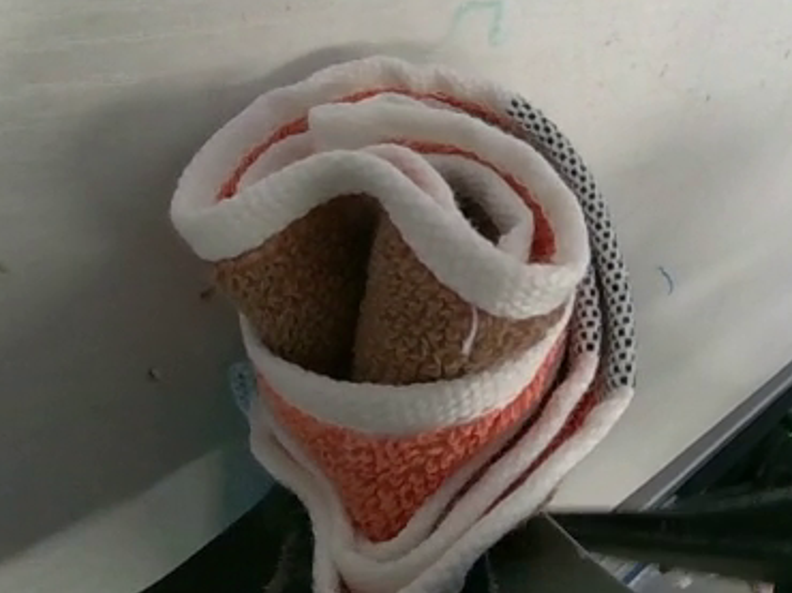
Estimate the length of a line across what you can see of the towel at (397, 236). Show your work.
Physical size ~ 6.3 cm
Edges: (338, 67), (501, 534)
Size in pixels = sqrt((501 - 338)**2 + (534 - 67)**2) = 495 px
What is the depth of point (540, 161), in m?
0.096
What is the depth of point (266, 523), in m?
0.098
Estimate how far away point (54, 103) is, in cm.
9.6
